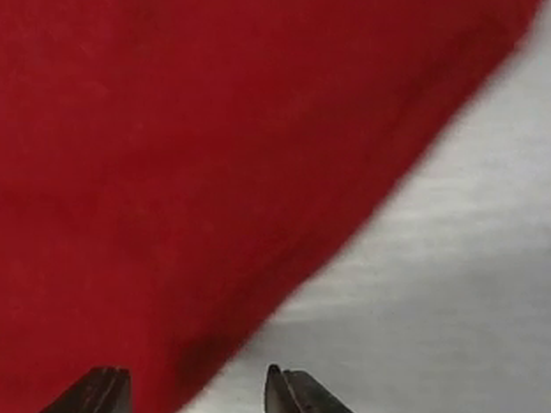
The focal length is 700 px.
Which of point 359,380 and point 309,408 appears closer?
point 309,408

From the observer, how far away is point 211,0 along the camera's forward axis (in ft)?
0.481

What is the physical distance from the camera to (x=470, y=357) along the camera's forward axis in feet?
0.479

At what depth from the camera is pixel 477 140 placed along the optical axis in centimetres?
13.9

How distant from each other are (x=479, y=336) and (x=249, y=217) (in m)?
0.054

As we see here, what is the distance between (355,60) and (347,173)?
22 millimetres

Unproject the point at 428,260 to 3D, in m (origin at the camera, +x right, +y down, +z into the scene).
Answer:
(0.031, 0.011, 0.145)

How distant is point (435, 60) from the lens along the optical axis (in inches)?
5.42

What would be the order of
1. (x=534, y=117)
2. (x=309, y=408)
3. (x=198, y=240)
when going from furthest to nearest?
(x=198, y=240) → (x=534, y=117) → (x=309, y=408)

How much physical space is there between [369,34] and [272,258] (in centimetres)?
5.0

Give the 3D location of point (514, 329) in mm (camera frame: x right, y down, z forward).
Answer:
(48, 25, 143)

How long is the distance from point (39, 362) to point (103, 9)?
0.089m

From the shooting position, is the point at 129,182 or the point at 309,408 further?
the point at 129,182

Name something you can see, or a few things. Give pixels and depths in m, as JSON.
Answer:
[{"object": "hem", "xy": [318, 253], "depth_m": 0.150}]

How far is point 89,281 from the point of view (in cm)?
16.6

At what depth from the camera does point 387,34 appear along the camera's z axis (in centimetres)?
13.9

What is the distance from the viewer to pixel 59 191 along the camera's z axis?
0.544 ft

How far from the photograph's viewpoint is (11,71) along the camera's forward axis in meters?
0.164
